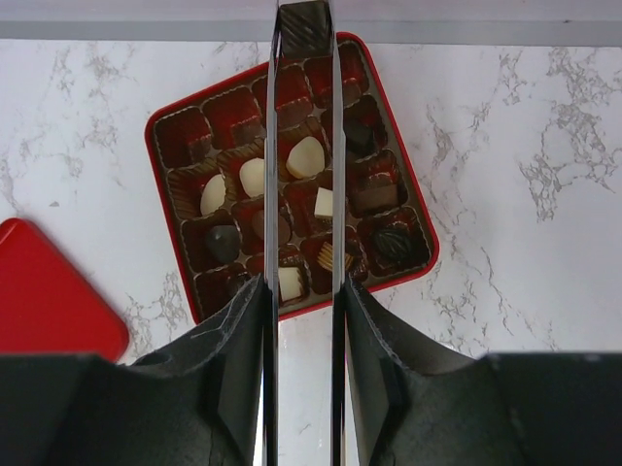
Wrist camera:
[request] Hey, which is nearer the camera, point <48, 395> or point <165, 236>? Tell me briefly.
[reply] Point <48, 395> is the nearer one.
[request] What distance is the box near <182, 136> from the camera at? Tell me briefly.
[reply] Maybe 12.4 inches.
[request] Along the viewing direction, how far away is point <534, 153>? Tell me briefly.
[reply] Roughly 11.5 inches.
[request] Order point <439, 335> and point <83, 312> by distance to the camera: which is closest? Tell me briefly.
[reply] Should be point <439, 335>.
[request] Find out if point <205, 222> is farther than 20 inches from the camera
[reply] No
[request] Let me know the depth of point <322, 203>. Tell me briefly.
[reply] Around 11.3 inches.
